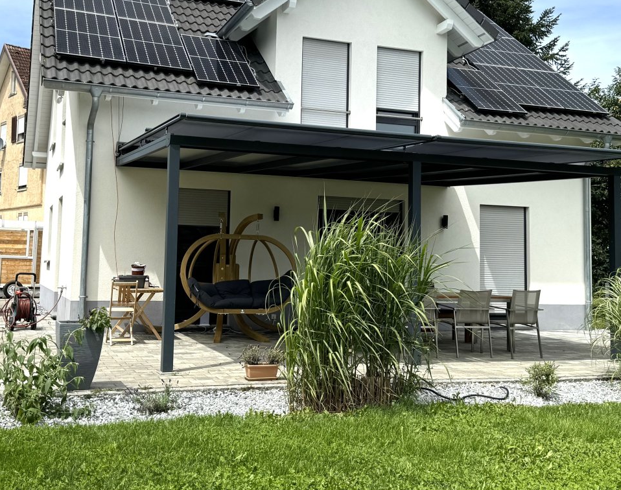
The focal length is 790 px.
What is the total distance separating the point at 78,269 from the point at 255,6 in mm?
5161

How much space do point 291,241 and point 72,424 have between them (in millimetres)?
7967

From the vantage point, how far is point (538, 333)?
35.5ft

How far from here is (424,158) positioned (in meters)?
10.4

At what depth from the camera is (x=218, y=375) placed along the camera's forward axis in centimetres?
891

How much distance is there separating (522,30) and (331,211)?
51.5ft

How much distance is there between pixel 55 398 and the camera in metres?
7.25

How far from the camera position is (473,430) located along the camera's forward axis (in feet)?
21.7

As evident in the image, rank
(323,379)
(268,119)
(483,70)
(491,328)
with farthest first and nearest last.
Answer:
(483,70)
(268,119)
(491,328)
(323,379)

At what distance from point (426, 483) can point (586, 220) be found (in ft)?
39.4

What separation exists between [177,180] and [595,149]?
5683mm

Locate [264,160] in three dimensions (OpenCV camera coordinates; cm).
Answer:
(-70, -127, 1190)

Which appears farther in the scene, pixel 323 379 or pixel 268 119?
pixel 268 119

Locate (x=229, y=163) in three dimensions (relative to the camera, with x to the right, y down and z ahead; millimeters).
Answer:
(-1285, -1298, 12498)

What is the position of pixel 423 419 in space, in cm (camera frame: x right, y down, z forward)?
(97, 149, 691)

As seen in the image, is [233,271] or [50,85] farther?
[233,271]

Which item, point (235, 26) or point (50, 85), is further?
point (235, 26)

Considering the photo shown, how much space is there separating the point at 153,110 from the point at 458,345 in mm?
6010

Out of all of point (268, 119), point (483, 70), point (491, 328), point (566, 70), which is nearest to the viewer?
point (491, 328)

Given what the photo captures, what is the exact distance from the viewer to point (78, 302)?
480 inches

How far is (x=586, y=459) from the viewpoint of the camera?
5.74 metres

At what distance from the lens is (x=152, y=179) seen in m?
12.8

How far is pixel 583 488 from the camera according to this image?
16.6ft
